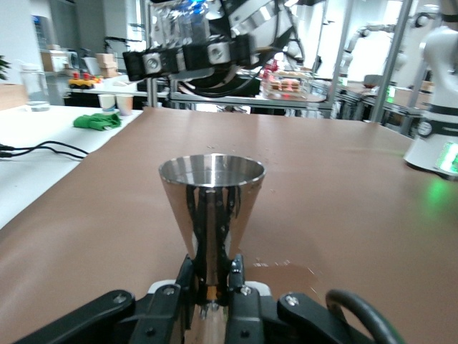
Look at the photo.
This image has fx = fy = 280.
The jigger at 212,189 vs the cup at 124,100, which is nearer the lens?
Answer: jigger
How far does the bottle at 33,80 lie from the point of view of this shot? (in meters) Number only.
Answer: 1.23
